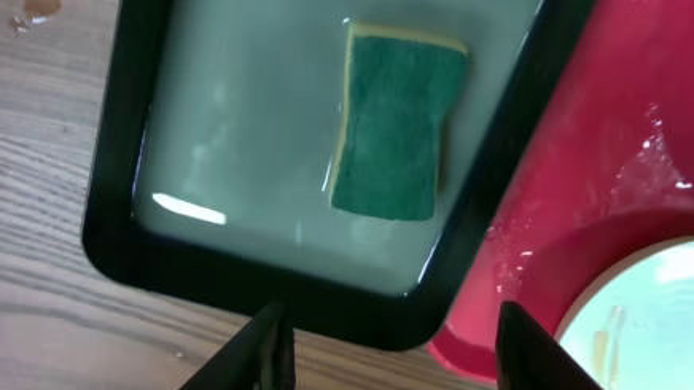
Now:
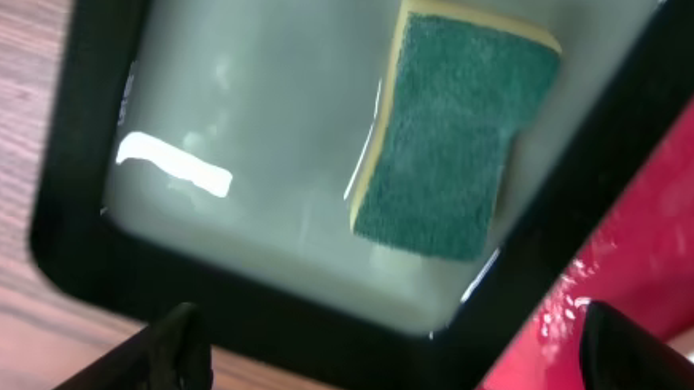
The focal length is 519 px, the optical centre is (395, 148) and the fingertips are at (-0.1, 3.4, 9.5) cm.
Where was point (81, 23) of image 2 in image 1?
[118, 65]
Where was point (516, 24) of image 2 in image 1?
[431, 36]
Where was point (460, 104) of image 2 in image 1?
[398, 99]
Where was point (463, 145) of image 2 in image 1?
[404, 130]
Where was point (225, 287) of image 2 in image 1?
[235, 270]
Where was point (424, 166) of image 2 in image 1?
[377, 149]
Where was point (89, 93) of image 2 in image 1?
[123, 117]
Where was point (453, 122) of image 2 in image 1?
[394, 113]
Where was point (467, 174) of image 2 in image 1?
[410, 152]
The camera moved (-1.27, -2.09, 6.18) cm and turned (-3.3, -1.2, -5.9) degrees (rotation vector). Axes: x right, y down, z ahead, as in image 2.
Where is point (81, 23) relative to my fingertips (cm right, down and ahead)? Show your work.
In image 1: (118, 65)
Lens distortion: small
With the camera's turn undone = (118, 65) rotated by (3.3, 1.2, 5.9) degrees = (140, 7)
Disparity in x = 140 − 81 = 59 px
Pixels from centre = 140 − 395 = -255 px
Depth = (focal length × move right − pixels from centre × move ahead) / disparity = (519 × (-1.27) − (-255) × 6.18) / 59 = (-659.13 − (-1575.9)) / 59 = 916.77 / 59 = 15.5 cm
Right of the camera = (x − centre x) × depth / focal length = (81 − 395) × 15.5 / 519 = -9.4 cm
Down from the camera = (y − centre y) × depth / focal length = (23 − 148) × 15.5 / 519 = -3.7 cm
From the fingertips = (right, down, depth) − fingertips = (-9.4, -3.7, 15.5) − (-0.1, 3.4, 9.5) = (-9.3, -7.1, 6.0) cm
Would closing now pinch that exact spot? no
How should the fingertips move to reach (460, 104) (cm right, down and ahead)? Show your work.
In image 1: (398, 99)
Lens distortion: small
With the camera's turn undone = (398, 99) rotated by (3.3, 1.2, 5.9) degrees = (416, 70)
Disparity in x = 416 − 460 = -44 px
Pixels from centre = 416 − 395 = 21 px
Depth = (focal length × move right − pixels from centre × move ahead) / disparity = (519 × (-1.27) − 21 × 6.18) / (-44) = (-659.13 − 129.78) / (-44) = -788.91 / (-44) = 17.9 cm
Right of the camera = (x − centre x) × depth / focal length = (460 − 395) × 17.9 / 519 = 2.2 cm
Down from the camera = (y − centre y) × depth / focal length = (104 − 148) × 17.9 / 519 = -1.5 cm
From the fingertips = (right, down, depth) − fingertips = (2.2, -1.5, 17.9) − (-0.1, 3.4, 9.5) = (2.3, -4.9, 8.4) cm
Would closing now pinch that exact spot? no
